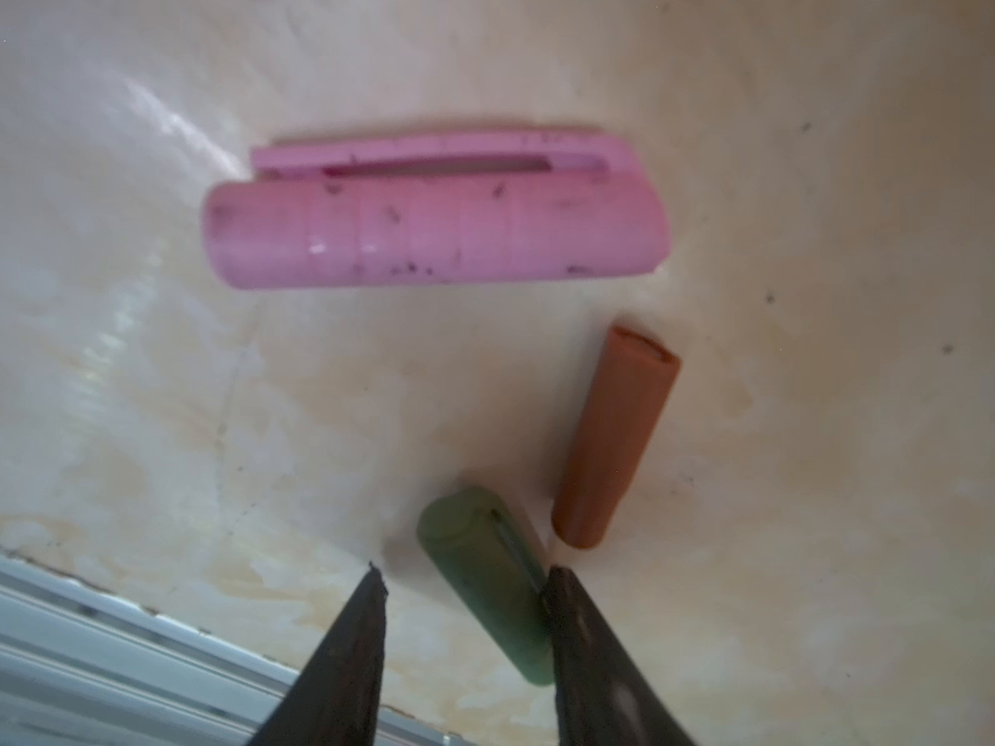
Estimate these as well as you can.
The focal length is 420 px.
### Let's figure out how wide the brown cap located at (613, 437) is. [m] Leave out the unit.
0.012

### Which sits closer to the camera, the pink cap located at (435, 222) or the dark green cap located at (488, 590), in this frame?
pink cap

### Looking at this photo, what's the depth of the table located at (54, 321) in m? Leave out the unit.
0.070

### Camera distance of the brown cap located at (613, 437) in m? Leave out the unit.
0.071

